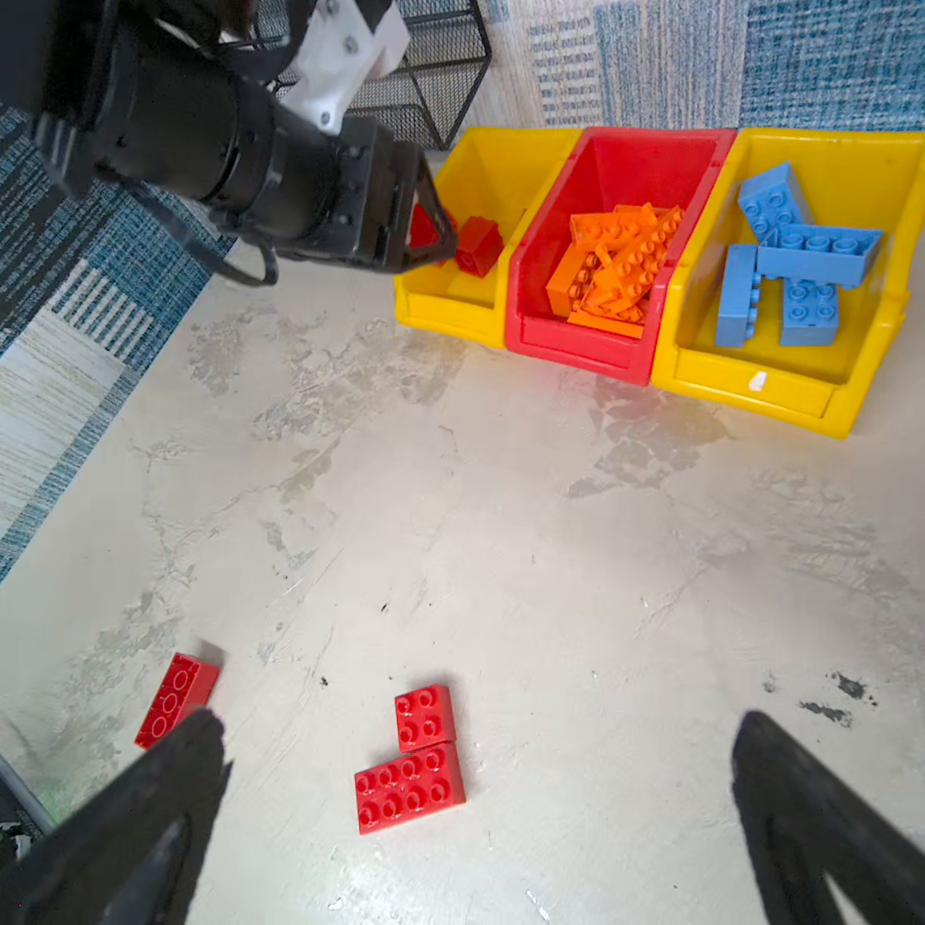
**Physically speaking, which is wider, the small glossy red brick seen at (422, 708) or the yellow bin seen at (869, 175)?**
the yellow bin

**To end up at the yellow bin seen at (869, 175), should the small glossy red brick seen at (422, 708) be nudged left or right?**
right

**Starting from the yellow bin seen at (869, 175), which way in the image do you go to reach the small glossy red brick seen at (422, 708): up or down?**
down

